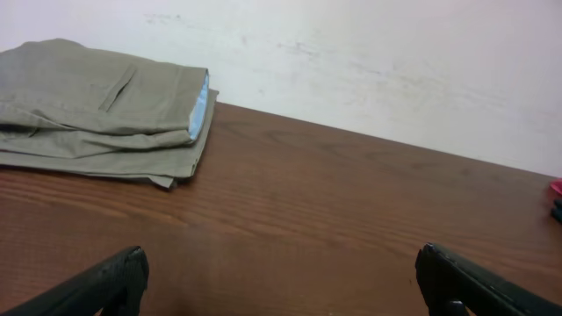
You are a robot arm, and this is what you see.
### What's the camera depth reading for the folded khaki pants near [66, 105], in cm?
37.1

